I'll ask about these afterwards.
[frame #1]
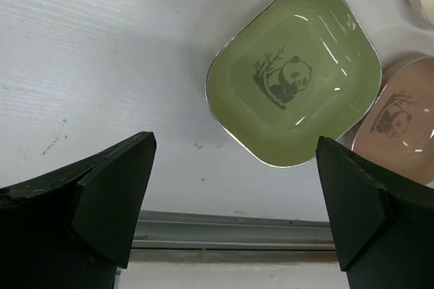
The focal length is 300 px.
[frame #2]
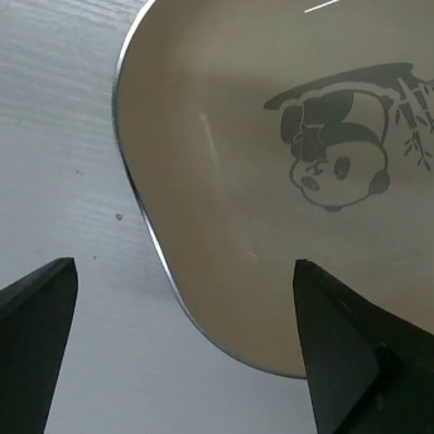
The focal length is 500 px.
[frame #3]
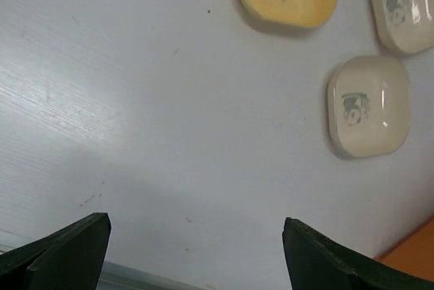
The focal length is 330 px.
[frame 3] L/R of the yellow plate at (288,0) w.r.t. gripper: right
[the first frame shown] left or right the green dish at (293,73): right
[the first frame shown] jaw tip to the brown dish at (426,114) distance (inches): 11.8
